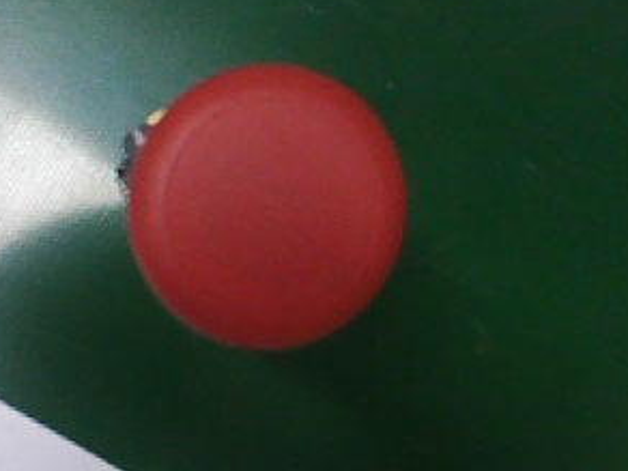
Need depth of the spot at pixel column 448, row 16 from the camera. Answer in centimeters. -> 22.3
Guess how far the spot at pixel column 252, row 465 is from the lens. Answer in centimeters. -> 21.6
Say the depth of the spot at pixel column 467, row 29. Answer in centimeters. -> 22.4
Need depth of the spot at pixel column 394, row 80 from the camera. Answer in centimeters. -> 22.1
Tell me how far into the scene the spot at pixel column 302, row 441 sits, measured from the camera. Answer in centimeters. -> 21.8
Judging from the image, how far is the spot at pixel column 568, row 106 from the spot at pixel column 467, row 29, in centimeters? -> 2.6
